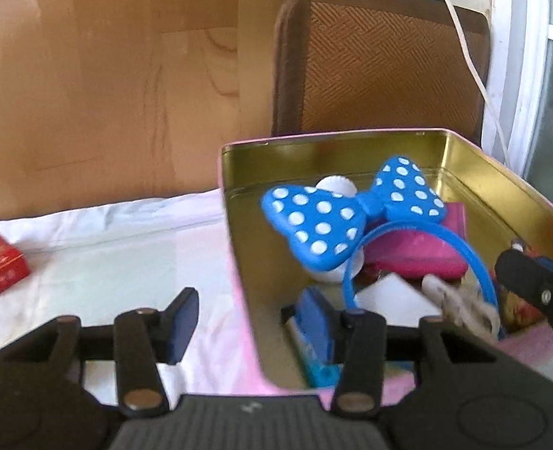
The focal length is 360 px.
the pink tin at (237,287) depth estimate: 20.6cm.
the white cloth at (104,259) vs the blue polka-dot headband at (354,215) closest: The blue polka-dot headband.
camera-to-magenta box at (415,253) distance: 29.6cm.
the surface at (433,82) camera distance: 45.4cm.
